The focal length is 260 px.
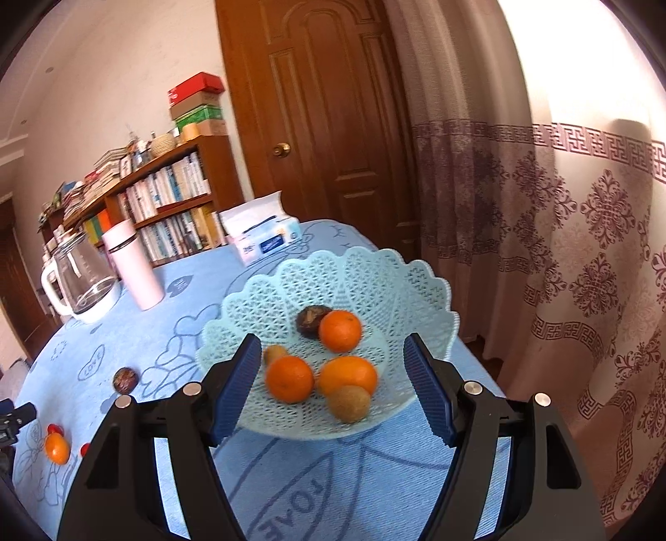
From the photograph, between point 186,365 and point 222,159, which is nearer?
point 186,365

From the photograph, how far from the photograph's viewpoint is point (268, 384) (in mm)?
180

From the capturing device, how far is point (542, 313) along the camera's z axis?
39.7 cm

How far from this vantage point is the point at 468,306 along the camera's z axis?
32.46 inches

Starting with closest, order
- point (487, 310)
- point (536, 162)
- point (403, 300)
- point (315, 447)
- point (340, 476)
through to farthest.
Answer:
point (340, 476) → point (315, 447) → point (403, 300) → point (536, 162) → point (487, 310)

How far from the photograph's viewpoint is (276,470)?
0.443 feet

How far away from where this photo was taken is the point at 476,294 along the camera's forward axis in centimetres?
81.4

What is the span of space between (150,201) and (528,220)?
5.334ft

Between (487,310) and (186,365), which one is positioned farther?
(487,310)

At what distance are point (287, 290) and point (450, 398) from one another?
0.771ft

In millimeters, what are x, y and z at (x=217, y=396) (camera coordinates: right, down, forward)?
(-37, 41, 71)

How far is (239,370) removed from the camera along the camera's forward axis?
88mm

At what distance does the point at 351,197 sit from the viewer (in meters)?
1.140

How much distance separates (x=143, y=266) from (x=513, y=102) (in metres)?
0.924

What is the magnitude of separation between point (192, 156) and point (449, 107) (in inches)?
40.96

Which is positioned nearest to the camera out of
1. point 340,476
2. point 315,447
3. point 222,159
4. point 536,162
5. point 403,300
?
point 340,476

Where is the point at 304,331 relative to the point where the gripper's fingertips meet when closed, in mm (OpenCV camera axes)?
(-26, 20, 111)

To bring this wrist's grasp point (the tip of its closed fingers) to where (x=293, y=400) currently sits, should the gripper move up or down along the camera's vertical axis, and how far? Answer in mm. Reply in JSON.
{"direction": "down", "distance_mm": 59}

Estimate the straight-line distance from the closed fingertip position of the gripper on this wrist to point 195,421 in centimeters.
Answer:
8.2

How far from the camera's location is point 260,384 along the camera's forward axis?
0.655 feet

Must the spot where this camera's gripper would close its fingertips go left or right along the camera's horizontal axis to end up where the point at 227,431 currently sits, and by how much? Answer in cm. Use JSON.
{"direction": "left", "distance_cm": 3.6}

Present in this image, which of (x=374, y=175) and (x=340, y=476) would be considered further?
(x=374, y=175)

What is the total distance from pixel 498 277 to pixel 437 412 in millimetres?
814

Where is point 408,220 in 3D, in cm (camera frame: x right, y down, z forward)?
(37.3, -24.6, 116.0)

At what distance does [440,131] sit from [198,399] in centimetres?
80.7

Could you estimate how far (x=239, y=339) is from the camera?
0.766 feet

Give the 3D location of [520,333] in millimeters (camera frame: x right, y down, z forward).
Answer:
(534, 171, 559)
